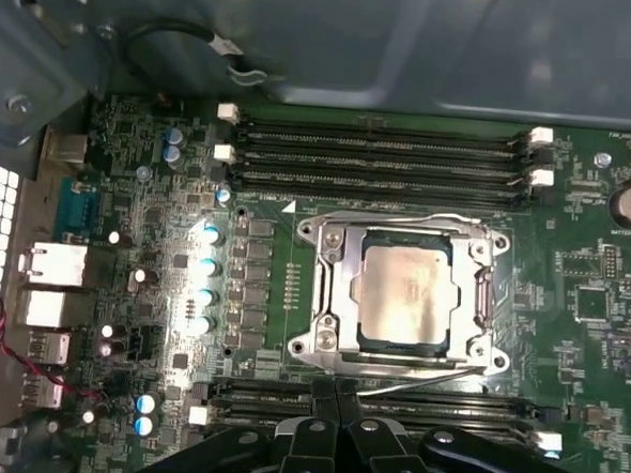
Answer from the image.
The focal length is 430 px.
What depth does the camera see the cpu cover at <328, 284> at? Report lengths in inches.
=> approx. 7.7 inches
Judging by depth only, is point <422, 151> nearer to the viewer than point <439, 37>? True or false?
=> false
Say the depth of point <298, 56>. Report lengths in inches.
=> approx. 7.1 inches
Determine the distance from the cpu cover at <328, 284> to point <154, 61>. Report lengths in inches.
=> approx. 4.9 inches
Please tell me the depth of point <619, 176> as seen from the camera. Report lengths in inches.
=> approx. 8.4 inches
